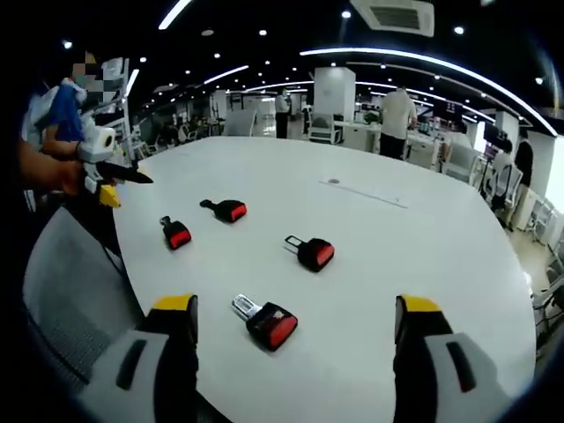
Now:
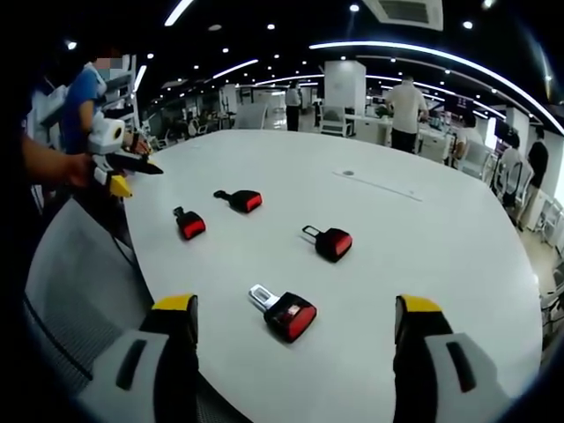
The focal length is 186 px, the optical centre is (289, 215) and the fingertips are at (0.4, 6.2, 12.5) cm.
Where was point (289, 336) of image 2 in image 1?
[271, 344]
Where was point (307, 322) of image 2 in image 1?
[288, 331]
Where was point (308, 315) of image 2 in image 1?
[290, 325]
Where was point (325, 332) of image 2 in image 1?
[307, 341]
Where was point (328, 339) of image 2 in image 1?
[311, 347]
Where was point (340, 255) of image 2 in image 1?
[322, 265]
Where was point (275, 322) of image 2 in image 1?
[257, 330]
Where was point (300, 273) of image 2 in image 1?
[282, 283]
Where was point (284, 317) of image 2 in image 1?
[265, 326]
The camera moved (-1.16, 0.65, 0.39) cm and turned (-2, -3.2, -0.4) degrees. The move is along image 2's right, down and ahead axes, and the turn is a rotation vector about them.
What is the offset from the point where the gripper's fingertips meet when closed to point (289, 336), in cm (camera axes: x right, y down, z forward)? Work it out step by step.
Same point in image 1: (271, 344)
Lens distortion: too large to triangulate
Depth ≈ 16.9 cm
Right of the camera ≈ 0.0 cm
Down from the camera ≈ 13.0 cm
Offset = (right, down, depth) - fingertips = (0.0, 13.0, 16.9) - (0.4, 6.2, 12.5) = (-0.4, 6.8, 4.4) cm
Between the fingers? no
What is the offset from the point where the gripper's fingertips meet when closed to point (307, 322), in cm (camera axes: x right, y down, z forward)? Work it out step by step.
Same point in image 1: (288, 331)
Lens distortion: too large to triangulate
Depth ≈ 18.4 cm
Right of the camera ≈ 2.0 cm
Down from the camera ≈ 12.1 cm
Offset = (right, down, depth) - fingertips = (2.0, 12.1, 18.4) - (0.4, 6.2, 12.5) = (1.6, 5.9, 5.9) cm
Between the fingers? no
